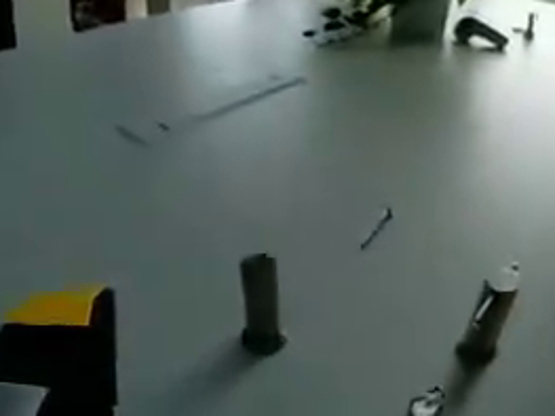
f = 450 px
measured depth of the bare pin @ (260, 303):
24.0 cm.
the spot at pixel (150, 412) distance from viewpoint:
22.5 cm.
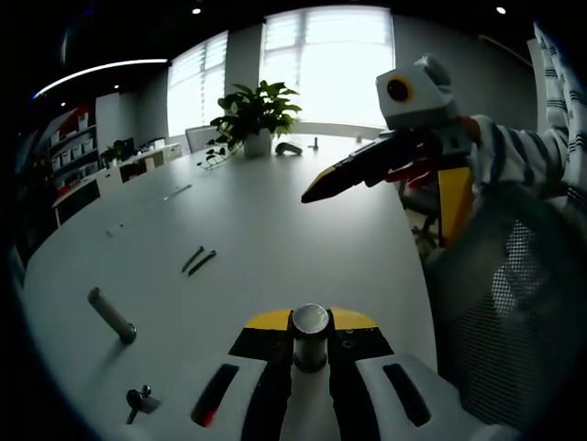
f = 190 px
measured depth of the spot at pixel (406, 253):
25.3 cm.
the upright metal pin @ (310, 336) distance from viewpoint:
8.7 cm.
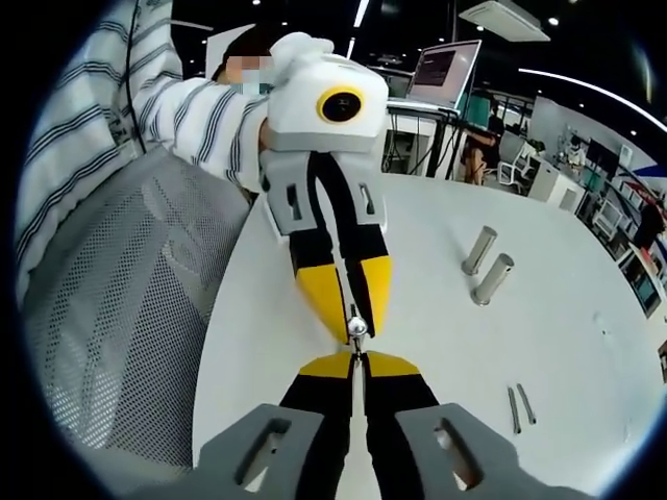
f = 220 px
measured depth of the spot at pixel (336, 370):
8.9 cm.
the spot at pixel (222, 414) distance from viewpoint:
11.8 cm.
